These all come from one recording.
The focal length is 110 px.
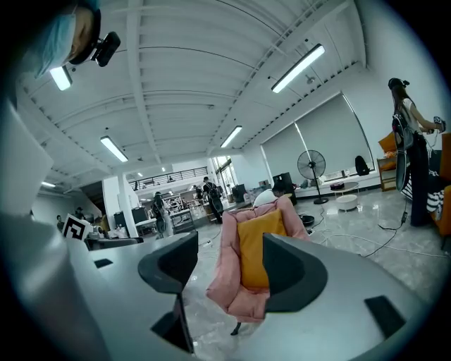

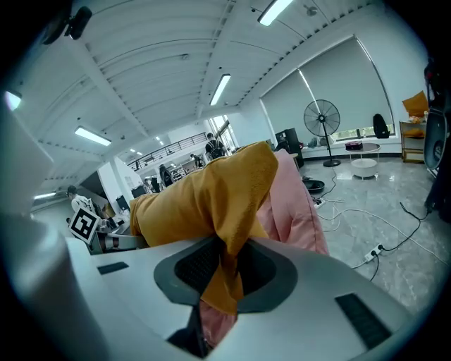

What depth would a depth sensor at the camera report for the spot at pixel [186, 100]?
In this image, the depth of the spot at pixel [186, 100] is roughly 2.52 metres.
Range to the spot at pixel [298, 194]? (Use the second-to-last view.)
The estimated depth of the spot at pixel [298, 194] from the camera is 3.31 metres.
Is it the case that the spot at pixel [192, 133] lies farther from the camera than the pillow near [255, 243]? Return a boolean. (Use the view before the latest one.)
True
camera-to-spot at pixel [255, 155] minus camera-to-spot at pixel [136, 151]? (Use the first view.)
Seen from the camera, the spot at pixel [255, 155] lies further off than the spot at pixel [136, 151] by about 2.12 metres.
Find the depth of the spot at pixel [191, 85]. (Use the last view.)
Along the camera's viewing axis, the spot at pixel [191, 85] is 1.96 metres out.
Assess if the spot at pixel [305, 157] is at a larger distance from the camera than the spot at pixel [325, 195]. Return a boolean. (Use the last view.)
True
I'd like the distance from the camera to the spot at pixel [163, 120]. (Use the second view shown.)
The depth of the spot at pixel [163, 120] is 2.89 metres.
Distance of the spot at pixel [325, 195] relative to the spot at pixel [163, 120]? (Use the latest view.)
The 3D distance between the spot at pixel [163, 120] and the spot at pixel [325, 195] comes to 4.47 metres.
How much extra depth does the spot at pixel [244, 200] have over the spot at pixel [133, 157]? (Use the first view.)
Relative to the camera, the spot at pixel [244, 200] is deeper than the spot at pixel [133, 157] by 2.58 metres.
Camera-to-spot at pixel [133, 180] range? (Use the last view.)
The distance between the lens and the spot at pixel [133, 180] is 4.79 metres.
